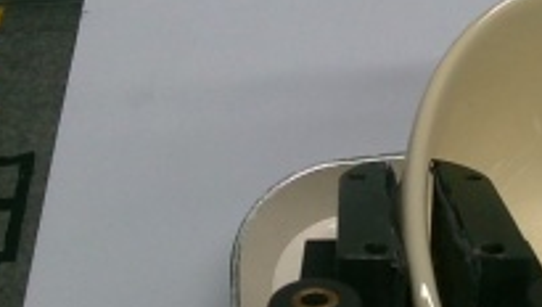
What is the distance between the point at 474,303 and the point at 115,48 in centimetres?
17.6

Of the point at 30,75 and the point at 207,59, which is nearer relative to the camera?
the point at 207,59

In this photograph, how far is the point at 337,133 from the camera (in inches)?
7.35

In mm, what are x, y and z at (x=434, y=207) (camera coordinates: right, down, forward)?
(27, 9, 91)

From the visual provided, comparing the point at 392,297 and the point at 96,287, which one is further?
the point at 96,287

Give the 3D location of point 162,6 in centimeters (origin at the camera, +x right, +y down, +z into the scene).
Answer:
(-4.0, -5.6, 23.0)

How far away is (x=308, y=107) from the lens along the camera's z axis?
0.194m

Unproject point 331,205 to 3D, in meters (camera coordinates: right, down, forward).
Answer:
(0.018, 0.015, 0.165)

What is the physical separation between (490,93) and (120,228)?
109 millimetres

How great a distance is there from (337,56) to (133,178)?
8.2 cm

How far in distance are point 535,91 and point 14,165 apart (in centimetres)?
97.1

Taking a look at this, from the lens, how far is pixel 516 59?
0.406ft

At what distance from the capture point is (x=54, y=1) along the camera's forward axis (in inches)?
47.60

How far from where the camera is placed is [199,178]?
0.180 meters

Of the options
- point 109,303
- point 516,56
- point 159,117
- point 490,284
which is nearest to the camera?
point 490,284

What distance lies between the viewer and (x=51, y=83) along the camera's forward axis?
1081 mm

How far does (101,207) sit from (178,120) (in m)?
0.038

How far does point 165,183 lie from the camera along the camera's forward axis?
180 millimetres

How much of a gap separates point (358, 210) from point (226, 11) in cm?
15.4

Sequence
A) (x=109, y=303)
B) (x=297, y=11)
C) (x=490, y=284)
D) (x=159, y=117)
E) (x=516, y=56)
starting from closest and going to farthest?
(x=490, y=284) < (x=516, y=56) < (x=109, y=303) < (x=159, y=117) < (x=297, y=11)

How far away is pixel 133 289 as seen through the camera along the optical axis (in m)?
0.160

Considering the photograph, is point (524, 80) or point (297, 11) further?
point (297, 11)

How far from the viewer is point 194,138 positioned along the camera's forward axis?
0.623 ft
